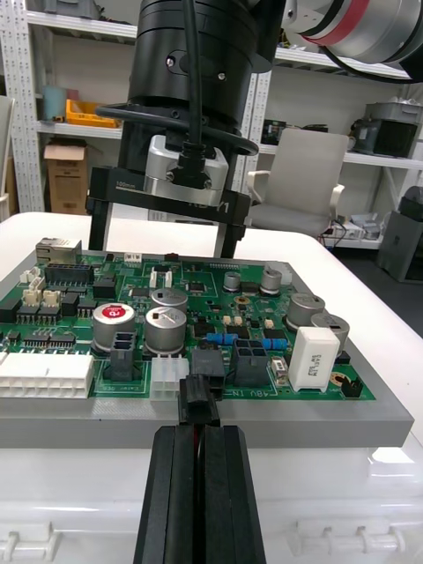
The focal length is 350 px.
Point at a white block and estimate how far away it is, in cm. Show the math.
Pixel: (313, 357)
Edge pixels: (306, 387), (320, 328)
Span in pixels = sqrt((320 - 306)^2 + (387 - 328)^2) = 61 px
Physical span: about 2.4 cm
Depth = focal length * physical span / span in pixels = 350 * 2.4 / 61 = 13.8 cm
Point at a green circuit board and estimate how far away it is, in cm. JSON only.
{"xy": [211, 302], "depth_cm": 19.6}
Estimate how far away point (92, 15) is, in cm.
200.1
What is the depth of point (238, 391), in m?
0.134
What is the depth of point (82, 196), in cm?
236.9
